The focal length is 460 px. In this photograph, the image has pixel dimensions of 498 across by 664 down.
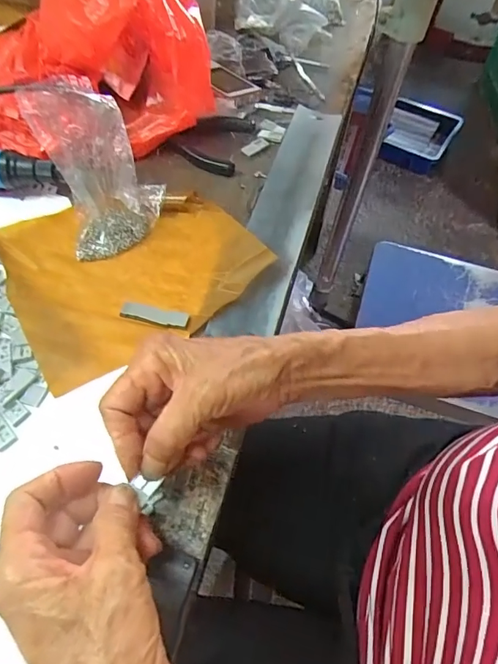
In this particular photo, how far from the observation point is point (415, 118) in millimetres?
1862

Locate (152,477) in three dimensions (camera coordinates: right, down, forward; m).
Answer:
(-0.051, 0.077, 0.246)

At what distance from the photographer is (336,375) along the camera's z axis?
0.286 metres

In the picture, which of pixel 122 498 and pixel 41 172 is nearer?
pixel 122 498

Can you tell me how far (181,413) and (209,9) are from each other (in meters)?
0.639

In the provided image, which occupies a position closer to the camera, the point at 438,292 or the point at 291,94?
the point at 291,94

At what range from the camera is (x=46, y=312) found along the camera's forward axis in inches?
13.61

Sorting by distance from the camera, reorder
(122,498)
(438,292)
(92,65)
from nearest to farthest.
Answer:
1. (122,498)
2. (92,65)
3. (438,292)

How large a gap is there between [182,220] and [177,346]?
204 millimetres

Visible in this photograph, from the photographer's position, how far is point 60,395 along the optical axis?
1.019 feet

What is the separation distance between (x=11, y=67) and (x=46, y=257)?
0.266 meters

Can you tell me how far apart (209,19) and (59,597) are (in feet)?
2.358

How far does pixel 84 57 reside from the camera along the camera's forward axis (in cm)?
48.9

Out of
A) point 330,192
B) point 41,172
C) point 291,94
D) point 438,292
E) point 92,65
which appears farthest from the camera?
point 330,192

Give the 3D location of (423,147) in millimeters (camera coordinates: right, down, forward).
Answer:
(640, -682, 1725)

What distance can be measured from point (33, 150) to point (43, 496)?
392mm

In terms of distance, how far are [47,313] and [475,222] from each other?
154.5 centimetres

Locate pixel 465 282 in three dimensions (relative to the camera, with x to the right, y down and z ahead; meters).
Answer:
(0.529, -0.122, 1.161)

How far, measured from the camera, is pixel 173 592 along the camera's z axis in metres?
0.249

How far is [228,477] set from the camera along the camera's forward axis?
0.968 ft

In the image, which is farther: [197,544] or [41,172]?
[41,172]

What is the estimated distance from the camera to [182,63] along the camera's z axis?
451mm

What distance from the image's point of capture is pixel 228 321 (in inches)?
14.04
